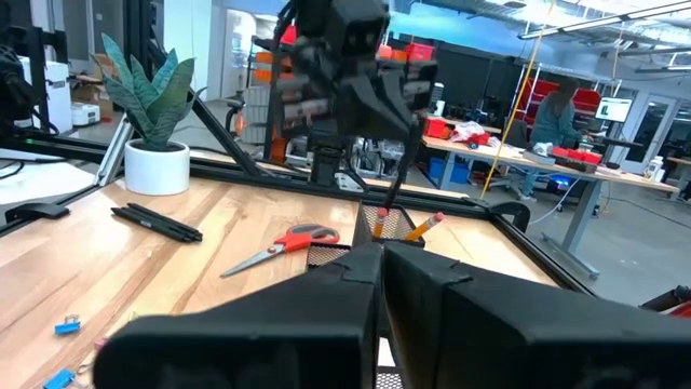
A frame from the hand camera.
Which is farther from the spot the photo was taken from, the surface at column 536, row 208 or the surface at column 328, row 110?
surface at column 536, row 208

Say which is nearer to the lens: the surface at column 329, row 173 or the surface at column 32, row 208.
surface at column 32, row 208

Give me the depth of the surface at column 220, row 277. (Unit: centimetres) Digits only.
38.8

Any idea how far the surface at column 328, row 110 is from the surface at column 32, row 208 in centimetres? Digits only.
40.7

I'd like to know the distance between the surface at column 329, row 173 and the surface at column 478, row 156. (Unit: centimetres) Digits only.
175.0

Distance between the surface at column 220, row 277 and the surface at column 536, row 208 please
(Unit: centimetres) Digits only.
374.0

